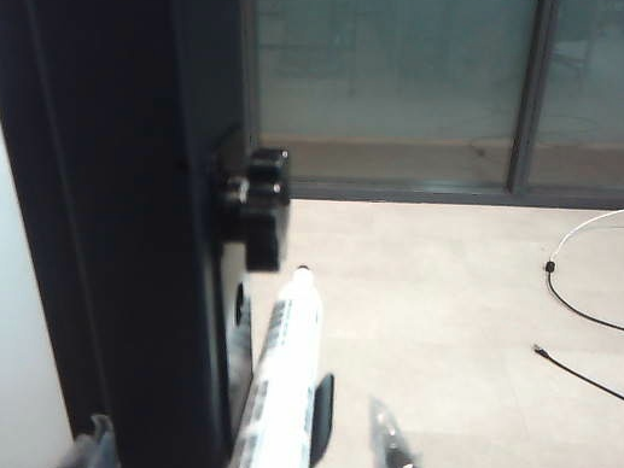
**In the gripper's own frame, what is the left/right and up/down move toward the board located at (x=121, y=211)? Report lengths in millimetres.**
left: 17; up: 41

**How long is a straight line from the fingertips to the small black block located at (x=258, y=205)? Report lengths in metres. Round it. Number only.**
0.04

